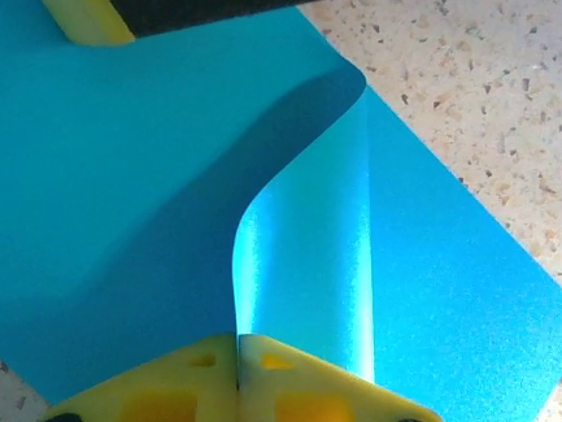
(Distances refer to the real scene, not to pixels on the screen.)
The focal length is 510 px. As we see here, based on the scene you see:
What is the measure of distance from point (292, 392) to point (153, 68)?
7.1 cm

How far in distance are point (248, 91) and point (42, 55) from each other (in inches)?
1.76

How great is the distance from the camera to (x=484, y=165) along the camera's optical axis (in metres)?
0.134

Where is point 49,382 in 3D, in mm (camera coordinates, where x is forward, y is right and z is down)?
(97, -45, 34)

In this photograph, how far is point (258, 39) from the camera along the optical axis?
114 mm

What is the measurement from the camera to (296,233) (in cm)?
10.9

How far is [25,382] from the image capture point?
0.095 meters

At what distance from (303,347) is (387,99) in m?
0.062

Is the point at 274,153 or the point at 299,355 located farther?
the point at 274,153

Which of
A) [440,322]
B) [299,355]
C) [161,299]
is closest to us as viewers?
[299,355]

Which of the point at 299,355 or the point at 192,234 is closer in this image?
the point at 299,355

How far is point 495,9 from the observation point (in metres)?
0.138

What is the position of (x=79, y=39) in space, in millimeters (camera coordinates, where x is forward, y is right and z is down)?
(91, -38, -33)

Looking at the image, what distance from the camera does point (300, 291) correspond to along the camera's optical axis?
0.108 metres

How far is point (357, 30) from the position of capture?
12.4 cm

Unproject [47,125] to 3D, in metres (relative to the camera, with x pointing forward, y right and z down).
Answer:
(0.098, -0.048, -0.017)

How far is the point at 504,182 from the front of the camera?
0.135 meters

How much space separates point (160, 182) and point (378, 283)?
55 mm

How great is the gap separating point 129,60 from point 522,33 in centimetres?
10.6

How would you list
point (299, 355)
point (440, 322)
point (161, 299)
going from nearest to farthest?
point (299, 355) < point (161, 299) < point (440, 322)

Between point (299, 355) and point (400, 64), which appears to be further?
point (400, 64)

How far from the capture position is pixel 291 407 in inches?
2.92
